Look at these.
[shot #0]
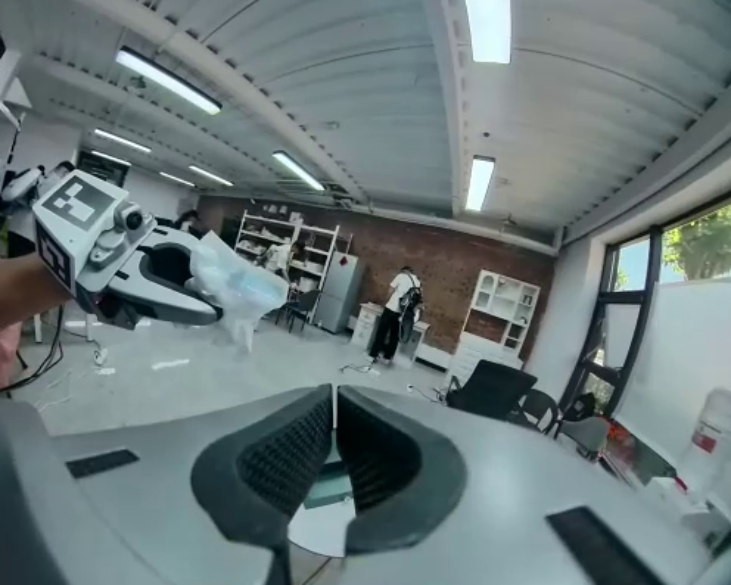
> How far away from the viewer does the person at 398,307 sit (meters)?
3.61 m
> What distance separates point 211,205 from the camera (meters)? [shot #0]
5.59 m
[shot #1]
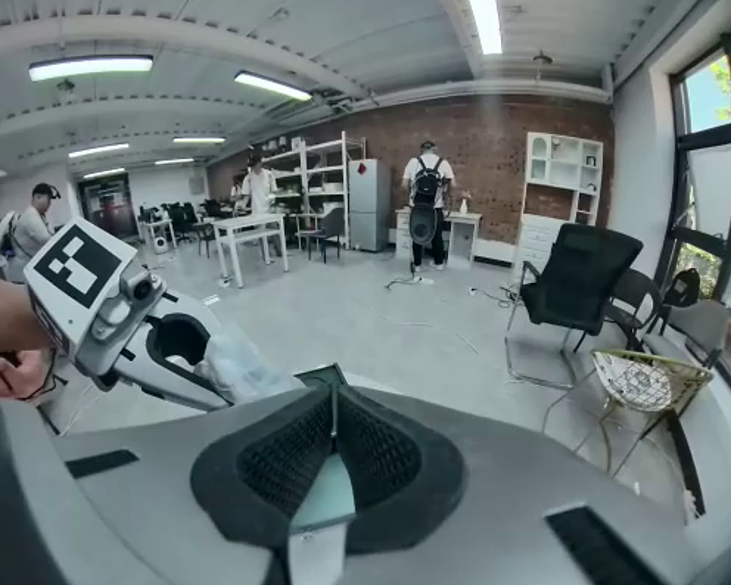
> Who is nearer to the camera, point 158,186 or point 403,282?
point 403,282
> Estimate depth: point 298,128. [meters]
4.35 m
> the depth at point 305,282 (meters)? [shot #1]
2.87 m
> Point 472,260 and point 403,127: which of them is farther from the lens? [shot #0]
point 472,260
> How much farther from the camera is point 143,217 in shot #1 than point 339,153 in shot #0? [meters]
1.08 m
